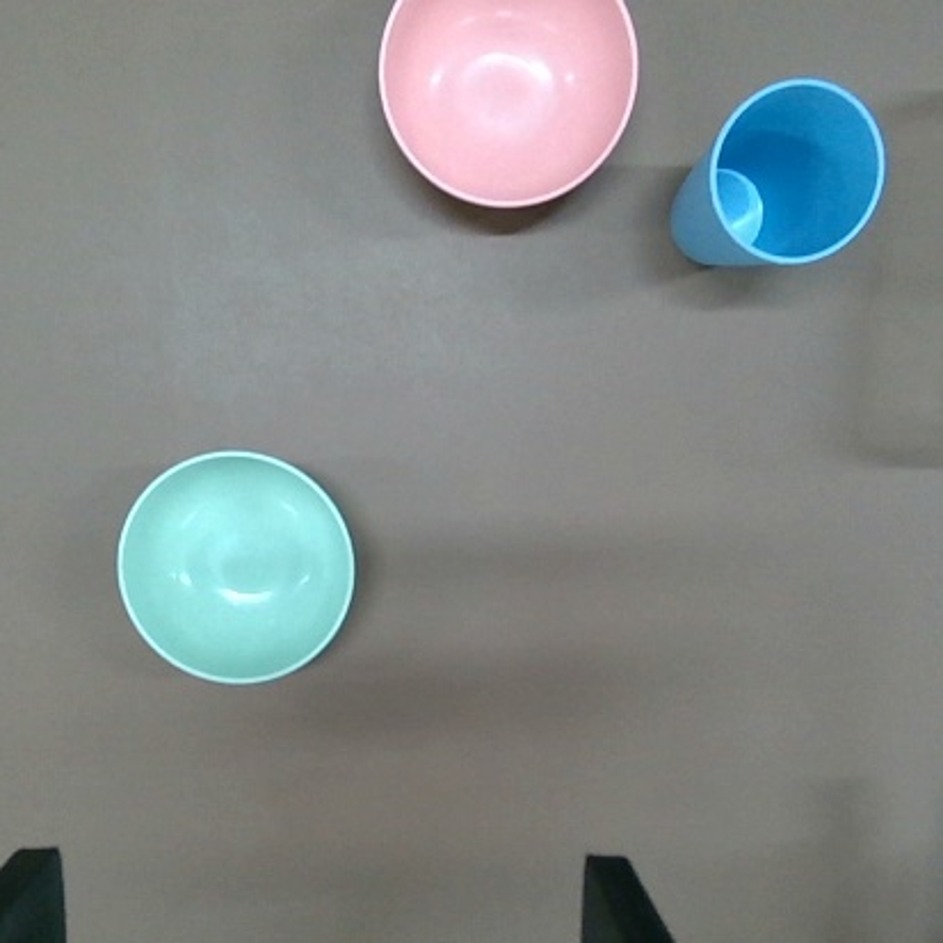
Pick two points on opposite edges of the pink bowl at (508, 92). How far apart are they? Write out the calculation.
Real size: about 13.0 cm
Edge pixels: (384, 103), (631, 103)
Size in pixels = 631 - 384 = 247 px
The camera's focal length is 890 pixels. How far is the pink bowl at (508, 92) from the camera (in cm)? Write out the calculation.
Depth = focal length * real size / size in pixels = 890 * 13.0 / 247 = 46.8 cm
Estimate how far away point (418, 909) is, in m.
0.59
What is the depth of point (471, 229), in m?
0.52
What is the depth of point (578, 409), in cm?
53.8
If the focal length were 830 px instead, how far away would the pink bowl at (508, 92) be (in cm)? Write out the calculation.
Depth = focal length * real size / size in pixels = 830 * 13.0 / 247 = 43.7 cm
